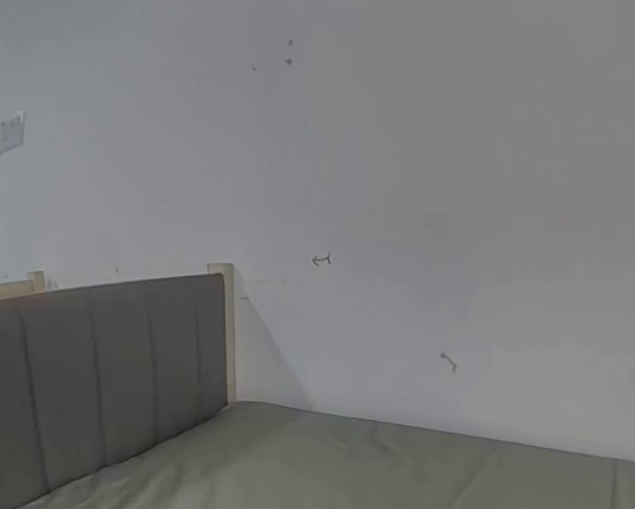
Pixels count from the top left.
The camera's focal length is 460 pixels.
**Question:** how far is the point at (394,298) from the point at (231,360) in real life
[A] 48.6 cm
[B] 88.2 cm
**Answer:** A

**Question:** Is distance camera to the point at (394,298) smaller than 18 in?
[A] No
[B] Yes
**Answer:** A

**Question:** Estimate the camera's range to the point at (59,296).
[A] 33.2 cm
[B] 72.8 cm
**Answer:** B

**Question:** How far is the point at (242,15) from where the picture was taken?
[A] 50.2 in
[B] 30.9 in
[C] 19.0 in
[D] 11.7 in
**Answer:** A

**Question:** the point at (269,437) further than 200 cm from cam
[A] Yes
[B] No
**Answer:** B

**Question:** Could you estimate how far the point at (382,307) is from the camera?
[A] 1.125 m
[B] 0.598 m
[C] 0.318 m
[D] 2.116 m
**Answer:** A

